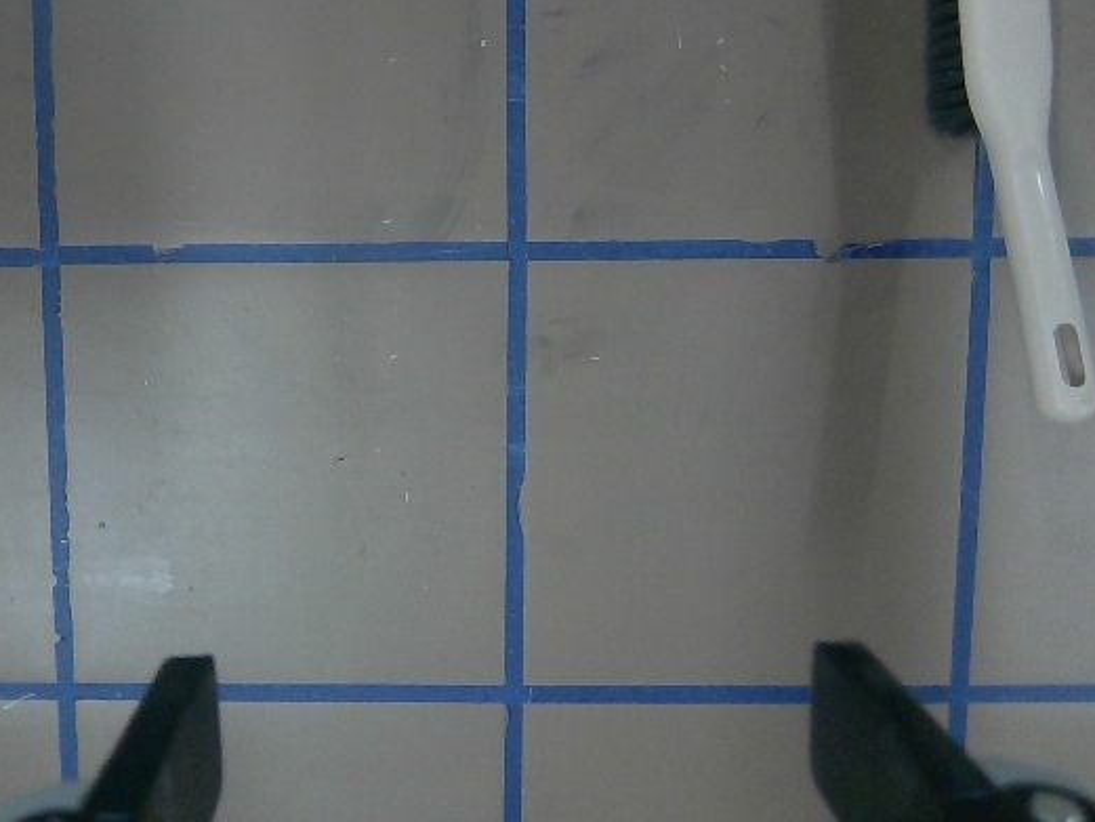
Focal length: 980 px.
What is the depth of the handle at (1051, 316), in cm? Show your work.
Physical span ≈ 12.0 cm
Edge pixels: (1019, 152), (1072, 420)
Span in pixels = √((1072 − 1019)² + (420 − 152)²) = 273 px
Depth = focal length × physical span / span in pixels = 980 × 12.0 / 273 = 43.1 cm
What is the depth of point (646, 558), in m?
0.517
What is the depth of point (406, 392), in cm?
51.2
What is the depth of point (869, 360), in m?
0.505
